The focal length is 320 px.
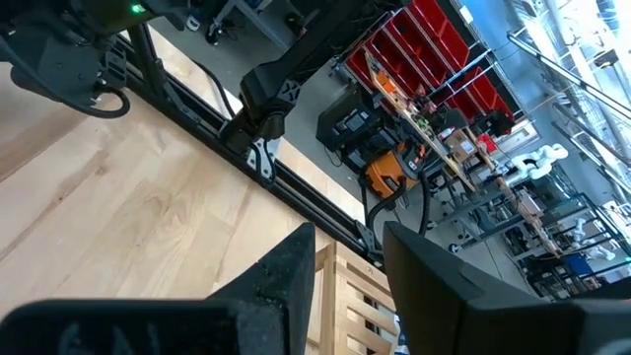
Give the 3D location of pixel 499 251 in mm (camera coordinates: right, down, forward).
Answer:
(3160, 1244, 5486)

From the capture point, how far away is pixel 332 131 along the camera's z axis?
2940mm

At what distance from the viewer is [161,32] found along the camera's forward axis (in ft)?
6.751

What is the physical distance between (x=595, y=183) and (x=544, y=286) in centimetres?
185.0

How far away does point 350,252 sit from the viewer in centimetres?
34.8

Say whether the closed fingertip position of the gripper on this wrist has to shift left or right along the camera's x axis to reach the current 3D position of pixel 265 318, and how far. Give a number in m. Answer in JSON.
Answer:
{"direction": "left", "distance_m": 0.018}

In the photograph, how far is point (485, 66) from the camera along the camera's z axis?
4400 millimetres

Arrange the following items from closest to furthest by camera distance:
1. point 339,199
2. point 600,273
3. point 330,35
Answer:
point 330,35, point 339,199, point 600,273

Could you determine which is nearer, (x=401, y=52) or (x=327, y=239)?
(x=327, y=239)

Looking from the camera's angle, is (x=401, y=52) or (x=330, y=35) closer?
(x=330, y=35)

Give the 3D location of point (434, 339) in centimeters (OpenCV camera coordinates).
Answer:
(2.6, 3.5, 6.9)

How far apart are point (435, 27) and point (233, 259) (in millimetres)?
4426

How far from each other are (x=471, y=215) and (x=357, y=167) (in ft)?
6.935

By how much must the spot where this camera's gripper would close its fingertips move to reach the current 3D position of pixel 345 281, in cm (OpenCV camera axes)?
(1.8, 8.2, 20.5)

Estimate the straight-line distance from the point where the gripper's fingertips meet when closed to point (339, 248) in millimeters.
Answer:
239

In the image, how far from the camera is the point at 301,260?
7.4cm

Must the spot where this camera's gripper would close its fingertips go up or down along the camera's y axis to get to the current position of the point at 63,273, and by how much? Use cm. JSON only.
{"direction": "down", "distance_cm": 6.8}

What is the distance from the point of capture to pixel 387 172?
303.2 centimetres

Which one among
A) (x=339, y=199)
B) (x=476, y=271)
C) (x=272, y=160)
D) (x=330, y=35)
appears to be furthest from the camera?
(x=339, y=199)

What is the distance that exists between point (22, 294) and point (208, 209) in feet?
0.727

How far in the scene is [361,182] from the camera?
10.227ft

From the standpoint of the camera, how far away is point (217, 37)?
244.9 cm

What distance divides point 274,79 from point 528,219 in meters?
3.920

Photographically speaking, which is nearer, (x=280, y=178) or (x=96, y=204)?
(x=96, y=204)

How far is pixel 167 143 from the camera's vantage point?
1.549 ft

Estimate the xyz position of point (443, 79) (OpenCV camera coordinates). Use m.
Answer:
(1.731, -1.373, 4.347)

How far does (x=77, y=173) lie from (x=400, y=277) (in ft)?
1.289
